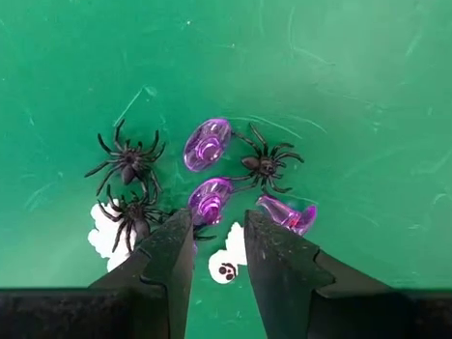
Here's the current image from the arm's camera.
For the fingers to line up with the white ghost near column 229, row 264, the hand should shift 0.3 inches to the right.
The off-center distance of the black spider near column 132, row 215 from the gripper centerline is 1.3 inches to the left.
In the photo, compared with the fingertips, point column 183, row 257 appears lower.
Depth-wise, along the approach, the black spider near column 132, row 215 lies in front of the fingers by 0.7 inches.
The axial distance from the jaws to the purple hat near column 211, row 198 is 1.0 inches.
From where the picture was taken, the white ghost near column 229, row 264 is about 5.4 inches away.
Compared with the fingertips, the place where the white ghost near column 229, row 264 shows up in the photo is lower.
